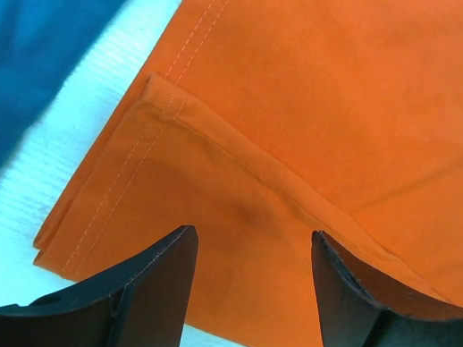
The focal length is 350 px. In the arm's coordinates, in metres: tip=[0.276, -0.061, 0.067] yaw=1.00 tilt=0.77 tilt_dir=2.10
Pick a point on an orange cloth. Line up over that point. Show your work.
Orange cloth: at (372, 112)
Spot straight below the gripper: (220, 210)
Offset right in the picture ≈ 0.099 m
Offset up in the picture ≈ 0.054 m
Picture right, in the arm's axes = (cos(yaw), sin(yaw)) = (cos(1.00), sin(1.00)) = (0.540, 0.841)
Picture up, in the arm's axes = (-sin(yaw), cos(yaw)) = (-0.841, 0.540)
Move = offset right * picture right + offset up * picture up = 0.099 * (0.540, 0.841) + 0.054 * (-0.841, 0.540) = (0.008, 0.112) m
New position = tip + move = (0.276, -0.061) + (0.008, 0.112) = (0.284, 0.051) m
Length of the move = sqrt(0.008^2 + 0.112^2) = 0.112 m
Lined up before the move (within 0.02 m)? 0.112 >= 0.02, so no
